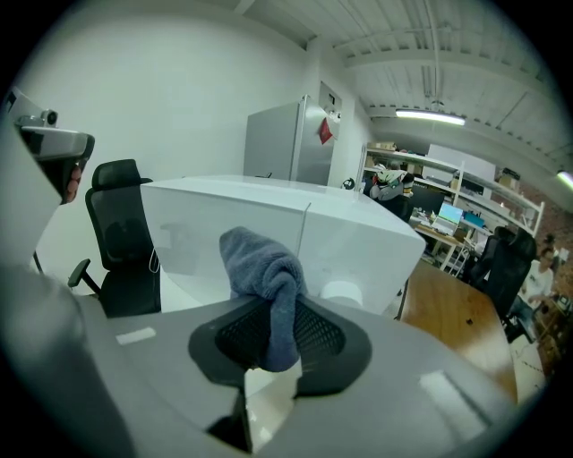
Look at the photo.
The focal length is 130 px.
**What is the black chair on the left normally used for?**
It is used for sitting on, usually while working at a desk.

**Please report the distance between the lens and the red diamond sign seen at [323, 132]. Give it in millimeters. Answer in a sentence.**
The depth is 790 millimetres.

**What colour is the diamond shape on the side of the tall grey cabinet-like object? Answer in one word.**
Red.

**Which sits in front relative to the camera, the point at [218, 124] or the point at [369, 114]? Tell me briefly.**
Looks like the point at [218, 124].

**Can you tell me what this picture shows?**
A gripper holds a blue-grey cloth in front of a large white surface, in a workshop-like office with chairs, shelves and desks.

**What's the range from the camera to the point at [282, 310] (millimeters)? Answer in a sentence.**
The camera is 89 millimetres from the point at [282, 310].

